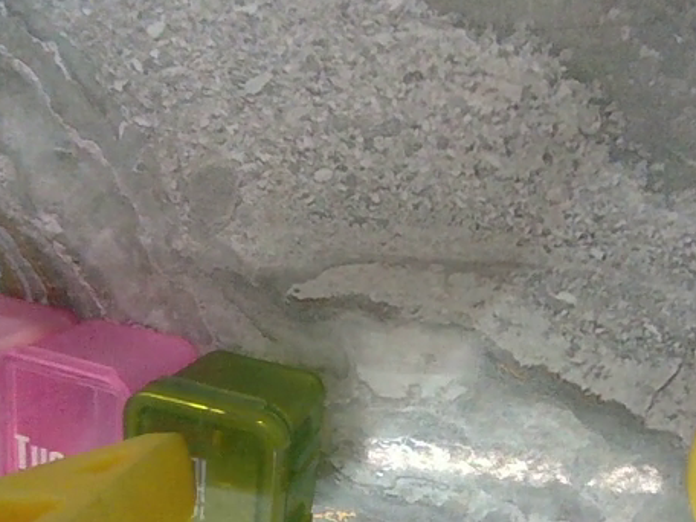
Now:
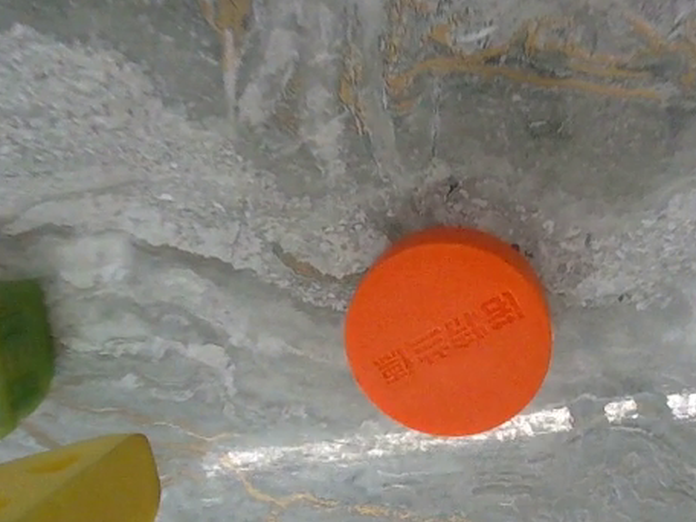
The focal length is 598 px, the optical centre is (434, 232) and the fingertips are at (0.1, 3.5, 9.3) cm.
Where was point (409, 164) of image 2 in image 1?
out of view
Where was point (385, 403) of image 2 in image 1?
out of view
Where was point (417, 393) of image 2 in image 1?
out of view
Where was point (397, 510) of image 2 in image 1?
out of view
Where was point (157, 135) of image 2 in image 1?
[584, 202]
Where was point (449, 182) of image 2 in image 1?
out of view
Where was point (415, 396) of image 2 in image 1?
out of view
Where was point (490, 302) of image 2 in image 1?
out of view
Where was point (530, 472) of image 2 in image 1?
out of view
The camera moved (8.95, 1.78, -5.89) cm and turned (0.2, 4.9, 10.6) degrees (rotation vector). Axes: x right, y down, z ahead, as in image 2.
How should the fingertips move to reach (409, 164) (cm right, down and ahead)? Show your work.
Match in image 1: out of view, so can't triangulate
Estimated depth ≈ 15.4 cm
Right of the camera = (x - centre x) · depth / focal length = (409 - 434) · 15.4 / 598 = -0.6 cm
Down from the camera = (y - centre y) · depth / focal length = (164 - 232) · 15.4 / 598 = -1.8 cm
Offset = (right, down, depth) - fingertips = (-0.6, -1.8, 15.4) - (0.1, 3.5, 9.3) = (-0.7, -5.3, 6.1) cm
Between the fingers? no
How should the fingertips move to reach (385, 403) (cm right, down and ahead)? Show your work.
Match in image 1: out of view, so can't triangulate
Estimated depth ≈ 14.9 cm
Right of the camera = (x - centre x) · depth / focal length = (385 - 434) · 14.9 / 598 = -1.2 cm
Down from the camera = (y - centre y) · depth / focal length = (403 - 232) · 14.9 / 598 = 4.3 cm
Offset = (right, down, depth) - fingertips = (-1.2, 4.3, 14.9) - (0.1, 3.5, 9.3) = (-1.3, 0.8, 5.6) cm
Between the fingers? no
